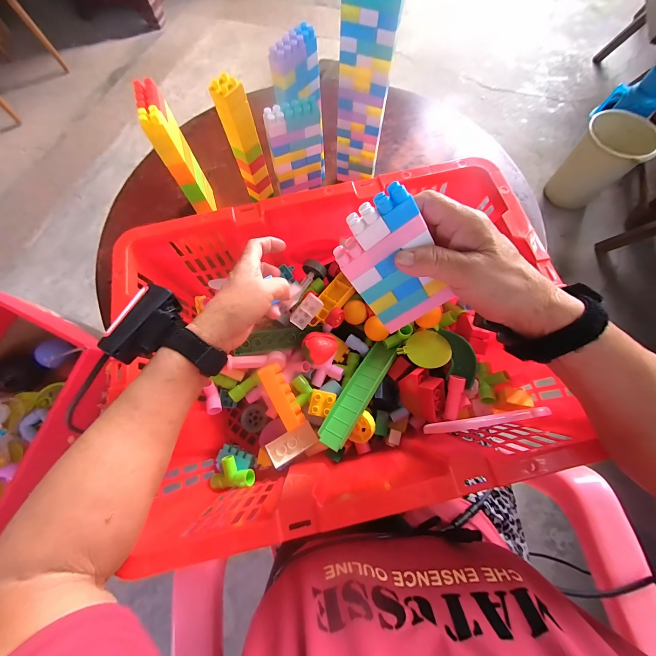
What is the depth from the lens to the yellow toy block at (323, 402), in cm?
36.9
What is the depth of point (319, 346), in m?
0.37
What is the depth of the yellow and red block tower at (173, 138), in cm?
45.7
